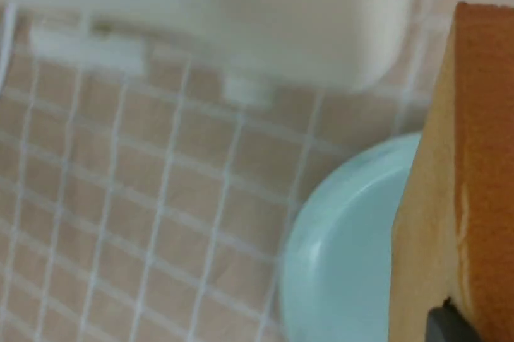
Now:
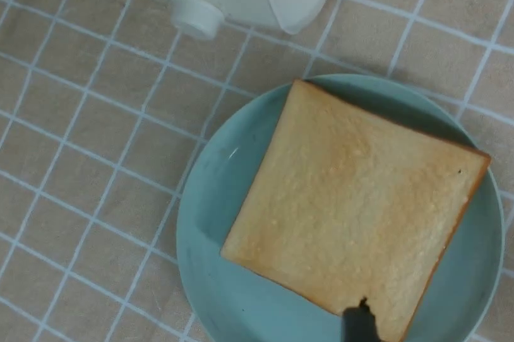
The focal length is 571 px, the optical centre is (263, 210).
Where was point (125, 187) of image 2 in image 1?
[226, 254]
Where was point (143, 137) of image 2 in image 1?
[231, 202]
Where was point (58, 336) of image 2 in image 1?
out of view
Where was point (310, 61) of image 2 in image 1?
[401, 106]
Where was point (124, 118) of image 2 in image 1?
[210, 183]
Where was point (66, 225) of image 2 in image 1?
[177, 295]
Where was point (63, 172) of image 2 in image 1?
[164, 241]
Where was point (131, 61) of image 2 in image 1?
[207, 118]
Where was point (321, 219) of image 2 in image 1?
hidden
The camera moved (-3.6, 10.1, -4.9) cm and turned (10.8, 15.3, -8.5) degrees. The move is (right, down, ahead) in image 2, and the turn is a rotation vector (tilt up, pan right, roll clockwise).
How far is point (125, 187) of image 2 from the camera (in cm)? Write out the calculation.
Match in image 1: (226, 254)
Lens distortion: small
Corrected for the turn = (226, 254) rotated by (-10.8, -15.3, 8.5) degrees = (47, 353)
Shift in y = 353 - 187 = 166 px
Pixels from centre = 353 - 210 = 143 px
Depth = (focal length × move down - pixels from centre × move ahead) / shift = (571 × 10.1 - 143 × (-4.9)) / 166 = (5767.1 - (-700.7)) / 166 = 6467.8 / 166 = 39.0 cm
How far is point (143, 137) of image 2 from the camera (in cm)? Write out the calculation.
Match in image 1: (231, 202)
Lens distortion: small
Corrected for the turn = (231, 202) rotated by (-10.8, -15.3, 8.5) degrees = (64, 296)
Shift in y = 296 - 137 = 159 px
Pixels from centre = 296 - 210 = 86 px
Depth = (focal length × move down - pixels from centre × move ahead) / shift = (571 × 10.1 - 86 × (-4.9)) / 159 = (5767.1 - (-421.4)) / 159 = 6188.5 / 159 = 38.9 cm
